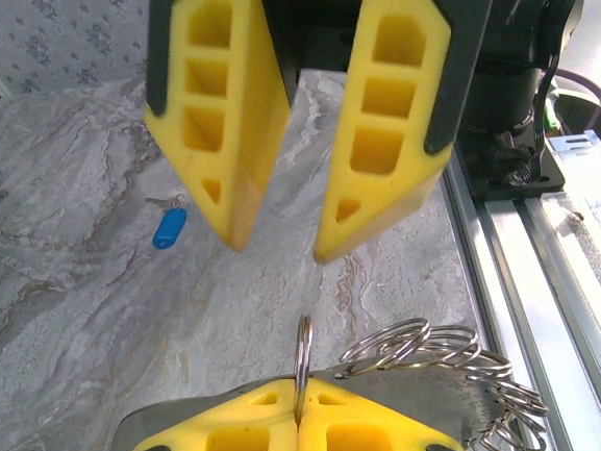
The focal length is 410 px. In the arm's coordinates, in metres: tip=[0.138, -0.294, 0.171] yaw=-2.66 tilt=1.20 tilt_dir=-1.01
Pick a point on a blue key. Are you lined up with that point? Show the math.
Blue key: at (174, 219)
Going straight down, the gripper lands: below the picture
Offset right in the picture ≈ -0.141 m
Offset up in the picture ≈ 0.238 m
Picture right, in the arm's axes = (cos(yaw), sin(yaw)) = (cos(-2.66), sin(-2.66)) = (-0.886, -0.463)
Picture up, in the arm's axes = (-sin(yaw), cos(yaw)) = (0.463, -0.886)
Move = offset right · picture right + offset up · picture up = -0.141 · (-0.886, -0.463) + 0.238 · (0.463, -0.886) = (0.235, -0.146) m
New position = tip + move = (0.138, -0.294) + (0.235, -0.146) = (0.373, -0.440) m
Length of the move = √(0.235² + (-0.146)²) = 0.277 m
Lined up (within 0.02 m)? 0.277 ≥ 0.02, so no
